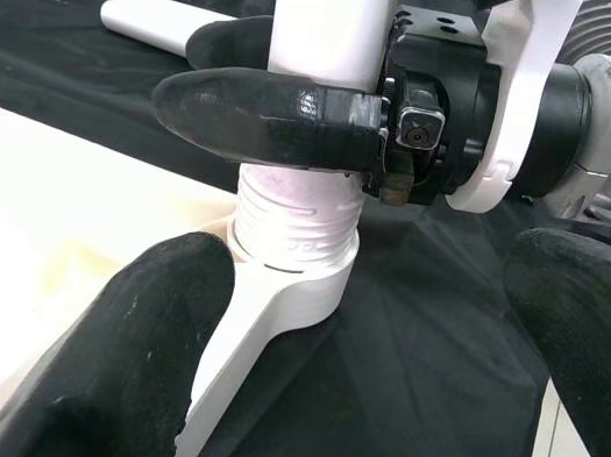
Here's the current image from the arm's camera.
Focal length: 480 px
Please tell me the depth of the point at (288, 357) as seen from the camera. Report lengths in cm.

22.5 cm

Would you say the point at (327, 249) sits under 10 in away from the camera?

yes

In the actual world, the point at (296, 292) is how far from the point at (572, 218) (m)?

0.113 m

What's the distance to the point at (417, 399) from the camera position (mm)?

214 mm

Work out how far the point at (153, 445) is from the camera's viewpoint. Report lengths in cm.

6.7 cm

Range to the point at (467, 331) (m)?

0.243 m

